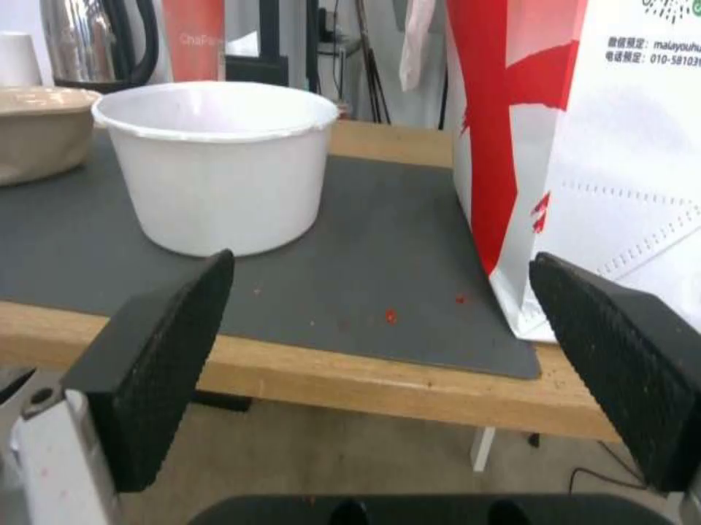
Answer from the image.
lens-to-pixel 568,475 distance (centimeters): 114.4
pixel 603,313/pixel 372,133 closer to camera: pixel 603,313
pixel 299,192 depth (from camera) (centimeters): 34.3
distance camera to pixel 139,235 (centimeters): 35.0
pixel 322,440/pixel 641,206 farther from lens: pixel 322,440
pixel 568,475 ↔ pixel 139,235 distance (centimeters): 132.3
